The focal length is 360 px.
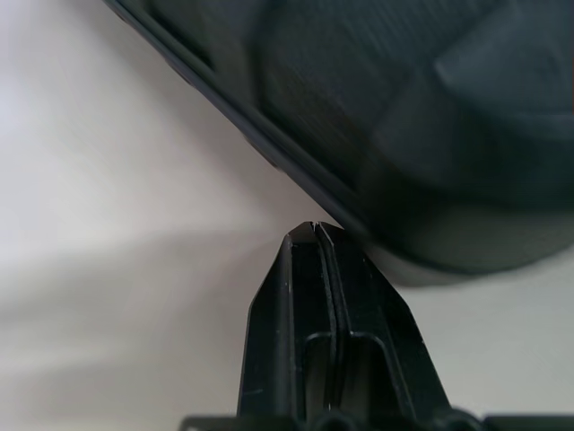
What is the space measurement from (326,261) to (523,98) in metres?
0.046

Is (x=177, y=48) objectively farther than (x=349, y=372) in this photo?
Yes

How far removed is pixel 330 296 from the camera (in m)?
0.066

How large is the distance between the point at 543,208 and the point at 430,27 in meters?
0.045

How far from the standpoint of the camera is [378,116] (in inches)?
2.81

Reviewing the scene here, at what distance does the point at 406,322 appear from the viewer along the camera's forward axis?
6.4 centimetres

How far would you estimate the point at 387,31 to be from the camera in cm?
6.5

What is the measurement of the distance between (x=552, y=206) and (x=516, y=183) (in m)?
0.013

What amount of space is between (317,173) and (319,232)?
14mm

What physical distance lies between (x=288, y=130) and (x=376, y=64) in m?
0.022

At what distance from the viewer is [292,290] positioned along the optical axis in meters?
0.066

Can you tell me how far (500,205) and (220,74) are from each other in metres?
0.069

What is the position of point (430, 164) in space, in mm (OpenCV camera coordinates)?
(28, -10, 71)

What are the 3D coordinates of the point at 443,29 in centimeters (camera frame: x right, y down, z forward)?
(2.7, -3.3, 6.2)

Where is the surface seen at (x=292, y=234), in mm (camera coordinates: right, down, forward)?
(1, 4, 80)

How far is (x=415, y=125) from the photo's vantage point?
0.223 ft

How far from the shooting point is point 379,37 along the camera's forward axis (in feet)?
0.214

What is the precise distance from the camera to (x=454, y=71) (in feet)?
0.200

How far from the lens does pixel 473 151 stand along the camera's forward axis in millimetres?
66

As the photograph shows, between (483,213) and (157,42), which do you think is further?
(157,42)

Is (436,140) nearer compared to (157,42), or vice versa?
(436,140)
